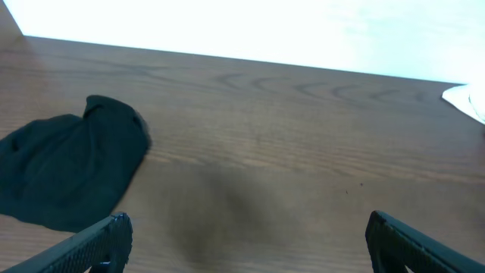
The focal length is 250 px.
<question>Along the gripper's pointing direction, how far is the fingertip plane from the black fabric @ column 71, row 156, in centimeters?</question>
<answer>24.6</answer>
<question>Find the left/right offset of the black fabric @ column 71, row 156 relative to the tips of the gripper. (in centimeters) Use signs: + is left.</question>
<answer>+26.0</answer>
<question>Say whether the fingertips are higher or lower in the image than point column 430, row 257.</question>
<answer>higher</answer>
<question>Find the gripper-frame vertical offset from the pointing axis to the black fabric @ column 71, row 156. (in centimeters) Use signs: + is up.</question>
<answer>-11.6</answer>
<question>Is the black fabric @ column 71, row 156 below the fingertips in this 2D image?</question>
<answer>no</answer>
